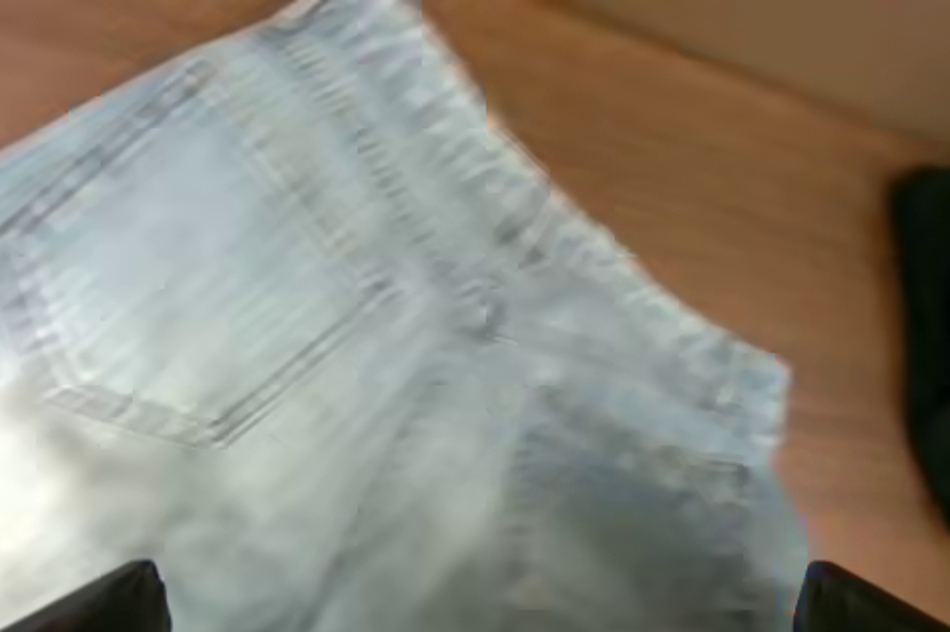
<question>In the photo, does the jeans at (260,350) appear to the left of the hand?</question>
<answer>yep</answer>
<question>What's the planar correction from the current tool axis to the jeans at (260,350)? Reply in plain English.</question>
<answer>Aligning the claw with the jeans at (260,350) in the gripper frame takes 102 mm left and 50 mm down.</answer>
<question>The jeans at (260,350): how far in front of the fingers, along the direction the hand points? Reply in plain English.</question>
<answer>Only counting the approach direction, the jeans at (260,350) is forward of the fingertip plane by 191 mm.</answer>
